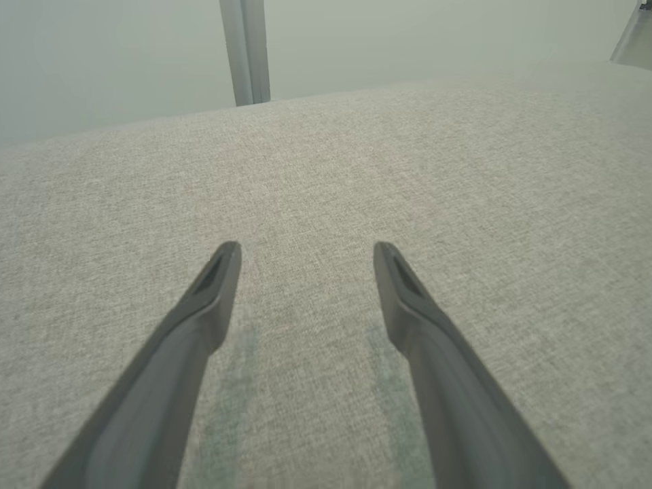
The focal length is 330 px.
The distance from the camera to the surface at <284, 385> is 4.4 in.
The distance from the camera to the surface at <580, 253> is 6.4 in.
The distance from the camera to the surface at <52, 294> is 5.2 in.
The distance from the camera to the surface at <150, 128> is 10.5 in.
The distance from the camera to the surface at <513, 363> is 4.9 in.
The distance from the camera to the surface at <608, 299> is 5.7 in.
